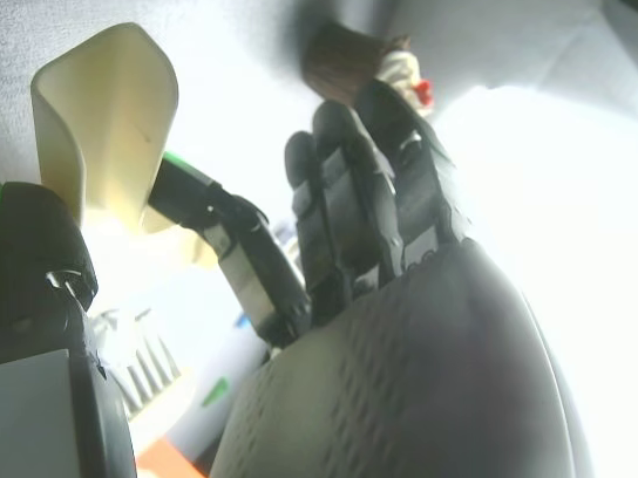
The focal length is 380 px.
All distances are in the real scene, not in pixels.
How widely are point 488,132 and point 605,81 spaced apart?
7.6 centimetres

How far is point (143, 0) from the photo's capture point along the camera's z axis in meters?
0.136

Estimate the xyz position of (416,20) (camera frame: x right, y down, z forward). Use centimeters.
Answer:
(7.1, -16.0, 28.0)

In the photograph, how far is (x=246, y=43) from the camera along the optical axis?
0.623ft

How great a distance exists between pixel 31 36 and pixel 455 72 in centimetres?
25.4

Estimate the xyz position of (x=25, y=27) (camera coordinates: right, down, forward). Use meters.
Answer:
(-0.087, -0.062, 0.111)

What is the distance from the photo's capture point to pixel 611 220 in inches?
10.82

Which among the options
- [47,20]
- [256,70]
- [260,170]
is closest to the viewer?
[47,20]

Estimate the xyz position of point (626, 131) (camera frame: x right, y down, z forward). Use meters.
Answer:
(0.192, -0.067, 0.235)

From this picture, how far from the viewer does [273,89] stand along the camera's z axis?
8.99 inches

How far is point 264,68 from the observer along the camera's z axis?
0.210 m

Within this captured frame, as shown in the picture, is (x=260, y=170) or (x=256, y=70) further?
(x=260, y=170)

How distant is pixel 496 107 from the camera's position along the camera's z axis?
10.69 inches

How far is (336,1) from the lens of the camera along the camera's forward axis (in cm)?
22.9

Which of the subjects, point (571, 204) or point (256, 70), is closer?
point (256, 70)

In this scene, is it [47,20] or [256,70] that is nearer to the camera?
[47,20]

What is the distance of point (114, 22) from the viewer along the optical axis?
0.433 ft

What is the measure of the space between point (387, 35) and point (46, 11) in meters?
0.246

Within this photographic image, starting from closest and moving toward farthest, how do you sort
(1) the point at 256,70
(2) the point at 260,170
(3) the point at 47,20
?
(3) the point at 47,20 → (1) the point at 256,70 → (2) the point at 260,170

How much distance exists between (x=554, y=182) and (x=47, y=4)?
30.6 cm

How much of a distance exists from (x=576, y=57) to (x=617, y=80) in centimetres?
2.7

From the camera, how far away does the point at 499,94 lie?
0.266 metres

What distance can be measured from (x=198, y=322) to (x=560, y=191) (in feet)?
1.011
